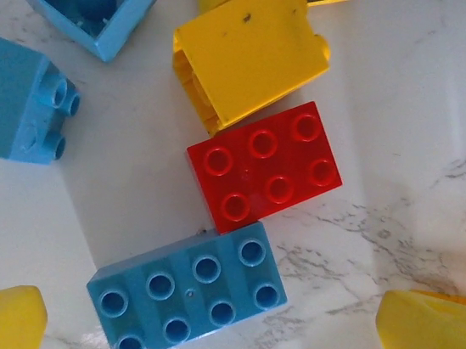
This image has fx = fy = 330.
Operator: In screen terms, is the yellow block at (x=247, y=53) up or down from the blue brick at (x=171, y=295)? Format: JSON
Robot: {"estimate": "up"}
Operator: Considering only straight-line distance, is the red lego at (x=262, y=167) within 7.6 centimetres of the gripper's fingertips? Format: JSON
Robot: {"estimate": true}
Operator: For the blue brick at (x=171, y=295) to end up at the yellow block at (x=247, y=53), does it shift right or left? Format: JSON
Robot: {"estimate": "right"}
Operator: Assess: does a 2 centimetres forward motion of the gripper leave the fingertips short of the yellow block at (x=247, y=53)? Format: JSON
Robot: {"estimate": true}
